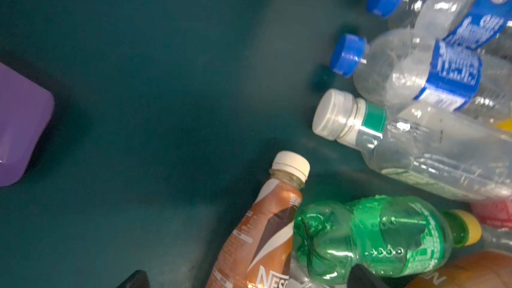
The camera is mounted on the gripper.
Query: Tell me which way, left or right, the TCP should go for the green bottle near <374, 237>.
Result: Right
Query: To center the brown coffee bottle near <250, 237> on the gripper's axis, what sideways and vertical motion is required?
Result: 0.006 metres to the right / 0.028 metres down
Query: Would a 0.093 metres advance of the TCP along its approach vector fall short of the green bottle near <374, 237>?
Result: Nope
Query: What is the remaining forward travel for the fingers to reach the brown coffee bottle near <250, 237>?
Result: 0.048 metres
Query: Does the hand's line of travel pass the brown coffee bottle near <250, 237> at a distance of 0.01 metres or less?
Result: Nope
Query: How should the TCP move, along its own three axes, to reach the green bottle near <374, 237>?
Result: 0.102 metres to the right / 0.033 metres down / 0.052 metres forward
